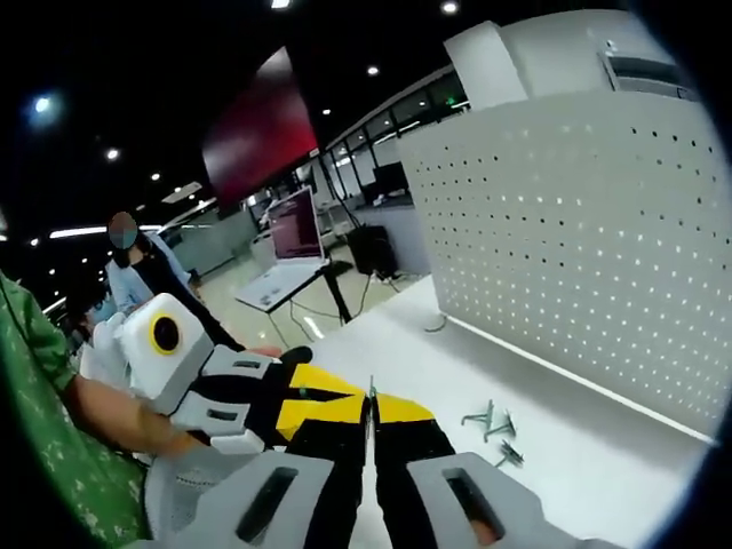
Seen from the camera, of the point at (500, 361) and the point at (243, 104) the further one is the point at (243, 104).
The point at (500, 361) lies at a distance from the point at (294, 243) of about seven hundred twenty-eight millimetres.
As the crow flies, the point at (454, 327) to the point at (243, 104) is eight hundred thirty-eight millimetres.
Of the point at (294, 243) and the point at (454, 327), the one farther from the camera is the point at (294, 243).
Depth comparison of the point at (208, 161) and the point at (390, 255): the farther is the point at (390, 255).
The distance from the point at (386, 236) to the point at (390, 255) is two hundred twenty-five millimetres.
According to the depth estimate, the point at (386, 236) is two thousand six hundred twenty-one millimetres from the camera.
